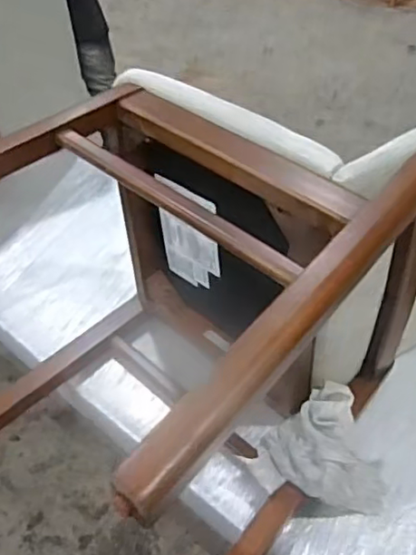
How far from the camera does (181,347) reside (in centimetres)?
107.3

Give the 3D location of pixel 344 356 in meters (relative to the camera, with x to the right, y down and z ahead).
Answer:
(0.217, 0.127, 0.962)

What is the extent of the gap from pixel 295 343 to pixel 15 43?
1.108 m

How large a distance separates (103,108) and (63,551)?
1165mm

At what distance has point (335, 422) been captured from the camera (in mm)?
889

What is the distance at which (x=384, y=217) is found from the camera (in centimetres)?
64.8

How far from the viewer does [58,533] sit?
5.053 ft

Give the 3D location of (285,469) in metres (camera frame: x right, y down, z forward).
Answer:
(0.110, 0.275, 0.856)

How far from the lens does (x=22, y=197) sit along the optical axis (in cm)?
144.8

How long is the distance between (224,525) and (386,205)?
1.668 feet

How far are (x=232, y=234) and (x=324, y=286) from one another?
13.5 cm

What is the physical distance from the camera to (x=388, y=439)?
3.135ft

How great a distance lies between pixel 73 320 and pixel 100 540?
28.35 inches

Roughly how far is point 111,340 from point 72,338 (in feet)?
0.243

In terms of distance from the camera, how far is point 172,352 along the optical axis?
1.070 metres

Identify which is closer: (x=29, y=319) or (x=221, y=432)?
(x=221, y=432)

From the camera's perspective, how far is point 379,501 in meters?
0.856

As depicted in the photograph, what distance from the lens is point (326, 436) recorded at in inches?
33.72

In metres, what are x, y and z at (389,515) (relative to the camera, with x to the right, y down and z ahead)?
(0.258, 0.340, 0.850)
